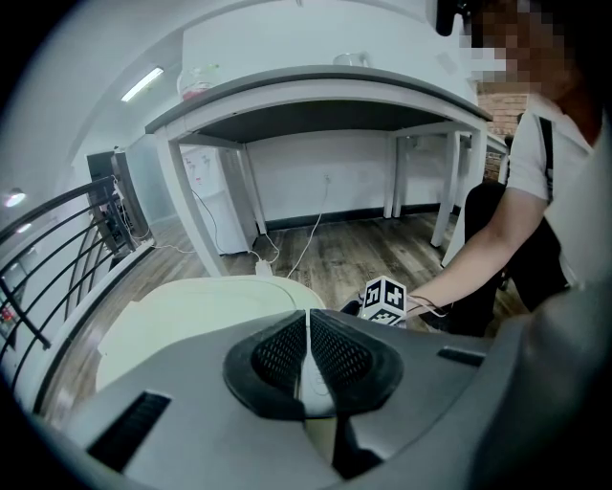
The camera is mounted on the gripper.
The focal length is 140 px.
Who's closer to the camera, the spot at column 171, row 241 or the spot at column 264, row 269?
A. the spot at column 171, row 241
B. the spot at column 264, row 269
B.
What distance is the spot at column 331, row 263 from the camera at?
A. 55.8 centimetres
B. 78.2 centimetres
B.
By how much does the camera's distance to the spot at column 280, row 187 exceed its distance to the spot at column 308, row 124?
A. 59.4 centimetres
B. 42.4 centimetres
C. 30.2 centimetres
B.
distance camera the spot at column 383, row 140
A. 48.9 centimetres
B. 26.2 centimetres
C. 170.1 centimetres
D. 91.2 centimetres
D.
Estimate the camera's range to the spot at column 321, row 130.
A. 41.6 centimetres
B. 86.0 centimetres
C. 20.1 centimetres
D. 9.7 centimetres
B.
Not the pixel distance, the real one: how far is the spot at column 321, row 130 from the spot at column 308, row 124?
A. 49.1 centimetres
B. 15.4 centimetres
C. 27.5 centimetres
C.
